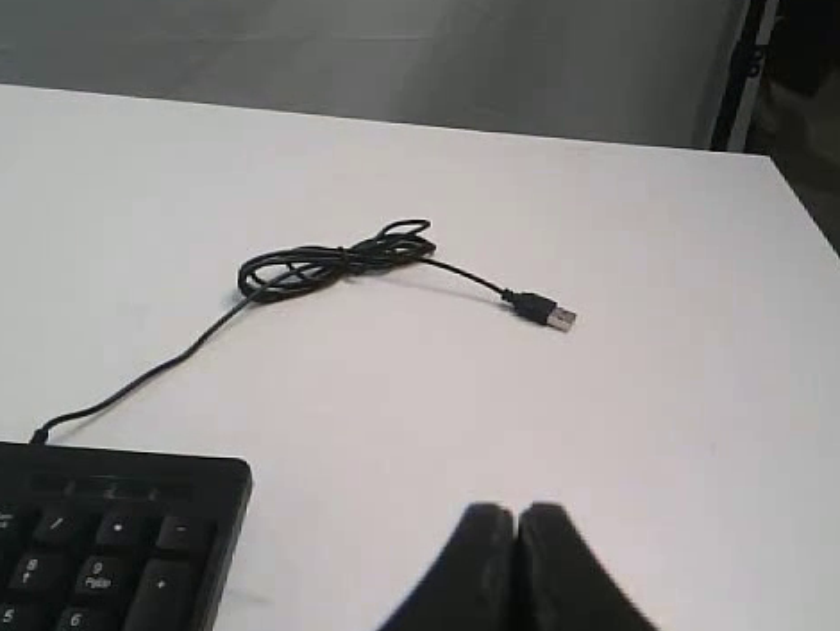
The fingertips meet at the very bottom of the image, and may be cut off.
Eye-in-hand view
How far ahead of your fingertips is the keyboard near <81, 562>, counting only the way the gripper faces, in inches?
Around 5.5 in.
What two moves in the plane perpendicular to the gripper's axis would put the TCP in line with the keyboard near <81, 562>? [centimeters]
13.1 cm to the left, 8.1 cm down.
